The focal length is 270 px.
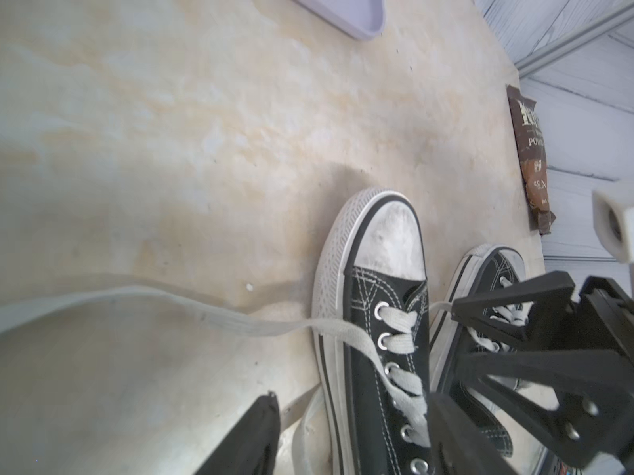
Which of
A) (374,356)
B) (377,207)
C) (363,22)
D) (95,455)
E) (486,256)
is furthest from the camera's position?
(486,256)

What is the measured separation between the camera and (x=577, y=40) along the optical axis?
517mm

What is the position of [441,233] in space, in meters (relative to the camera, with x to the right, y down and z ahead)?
(0.131, -0.004, 0.263)

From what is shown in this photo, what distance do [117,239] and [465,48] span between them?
19.09 inches

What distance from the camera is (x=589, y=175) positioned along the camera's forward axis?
1.703ft

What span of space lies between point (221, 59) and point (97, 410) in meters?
0.149

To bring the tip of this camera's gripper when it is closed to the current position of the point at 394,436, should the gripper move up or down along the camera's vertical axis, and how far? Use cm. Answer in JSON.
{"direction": "down", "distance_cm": 4.1}

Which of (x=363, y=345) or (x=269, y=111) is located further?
(x=269, y=111)

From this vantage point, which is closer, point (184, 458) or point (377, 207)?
point (184, 458)

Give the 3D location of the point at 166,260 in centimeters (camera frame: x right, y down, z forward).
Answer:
(-6.0, 0.9, 11.6)

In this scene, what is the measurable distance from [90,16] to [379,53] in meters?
0.200

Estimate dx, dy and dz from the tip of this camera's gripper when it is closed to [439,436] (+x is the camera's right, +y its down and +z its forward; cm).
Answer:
(2.6, 0.1, -1.8)

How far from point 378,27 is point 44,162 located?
0.757 ft

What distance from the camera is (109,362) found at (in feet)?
0.332

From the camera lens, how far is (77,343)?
0.097 metres

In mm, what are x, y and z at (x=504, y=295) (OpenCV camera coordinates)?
(126, 36, 164)

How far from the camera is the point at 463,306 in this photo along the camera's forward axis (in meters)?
0.177

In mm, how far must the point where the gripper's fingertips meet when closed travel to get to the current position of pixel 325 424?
71

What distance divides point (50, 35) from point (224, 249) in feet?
0.294

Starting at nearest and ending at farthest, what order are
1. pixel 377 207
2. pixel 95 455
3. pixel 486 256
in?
pixel 95 455, pixel 377 207, pixel 486 256

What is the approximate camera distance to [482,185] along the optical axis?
0.356 meters

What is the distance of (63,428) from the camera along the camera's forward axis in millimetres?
92

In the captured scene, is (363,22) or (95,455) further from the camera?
(363,22)

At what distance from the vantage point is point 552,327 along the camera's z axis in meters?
0.158

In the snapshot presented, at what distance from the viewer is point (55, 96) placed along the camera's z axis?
0.345 feet

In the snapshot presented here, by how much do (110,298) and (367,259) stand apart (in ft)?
0.357

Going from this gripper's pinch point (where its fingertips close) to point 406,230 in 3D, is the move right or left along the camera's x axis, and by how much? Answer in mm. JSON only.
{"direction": "right", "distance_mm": 45}
